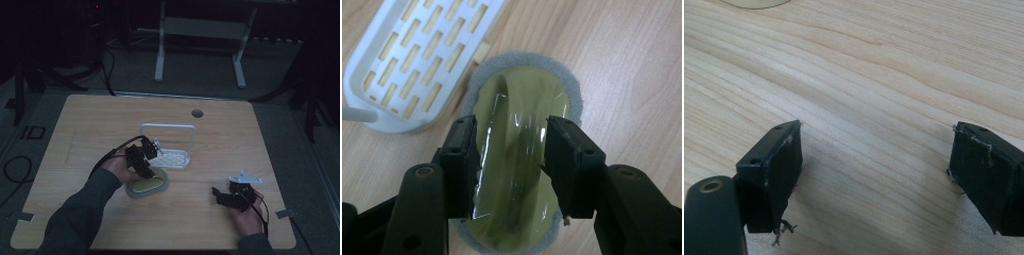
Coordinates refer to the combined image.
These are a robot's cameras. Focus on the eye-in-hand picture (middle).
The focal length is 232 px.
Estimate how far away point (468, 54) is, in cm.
15.8
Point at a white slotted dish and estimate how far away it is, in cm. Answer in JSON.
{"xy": [420, 58], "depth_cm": 16.1}
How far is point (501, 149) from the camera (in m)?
0.133
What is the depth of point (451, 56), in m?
0.161
